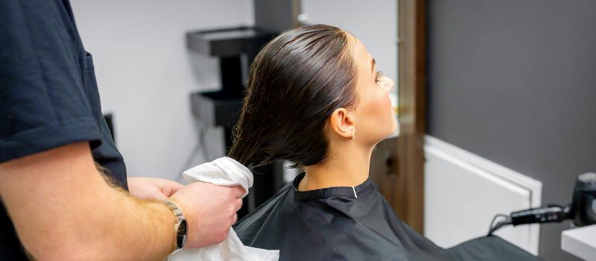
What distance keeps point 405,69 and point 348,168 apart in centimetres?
123

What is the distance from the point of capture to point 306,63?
139 centimetres

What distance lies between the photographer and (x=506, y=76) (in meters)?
2.24

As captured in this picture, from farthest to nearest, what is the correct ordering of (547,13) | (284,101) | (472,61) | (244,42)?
1. (244,42)
2. (472,61)
3. (547,13)
4. (284,101)

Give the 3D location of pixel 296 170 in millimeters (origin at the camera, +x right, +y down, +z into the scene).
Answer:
(-6, 208, 3385)

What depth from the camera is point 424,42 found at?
8.52 feet

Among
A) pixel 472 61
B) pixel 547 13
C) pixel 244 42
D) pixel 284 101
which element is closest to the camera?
pixel 284 101

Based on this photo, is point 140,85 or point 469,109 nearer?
point 469,109

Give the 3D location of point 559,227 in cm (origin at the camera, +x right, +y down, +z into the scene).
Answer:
(86, 32, 214)

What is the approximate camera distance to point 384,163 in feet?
9.30

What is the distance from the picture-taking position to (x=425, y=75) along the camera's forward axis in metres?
2.64

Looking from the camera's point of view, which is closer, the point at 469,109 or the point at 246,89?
the point at 246,89

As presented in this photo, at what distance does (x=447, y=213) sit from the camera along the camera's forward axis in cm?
269

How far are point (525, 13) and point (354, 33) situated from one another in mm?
854

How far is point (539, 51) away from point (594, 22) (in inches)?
9.2

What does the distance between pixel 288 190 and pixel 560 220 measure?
721 millimetres

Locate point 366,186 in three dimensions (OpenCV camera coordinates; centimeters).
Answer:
(16, 13, 153)

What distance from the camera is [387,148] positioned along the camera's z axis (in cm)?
280

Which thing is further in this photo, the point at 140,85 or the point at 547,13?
the point at 140,85

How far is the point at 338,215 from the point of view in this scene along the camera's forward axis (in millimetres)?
1464

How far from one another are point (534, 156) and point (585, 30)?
0.48m

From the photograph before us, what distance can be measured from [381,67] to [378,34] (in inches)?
5.5

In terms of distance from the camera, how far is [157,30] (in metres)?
3.82
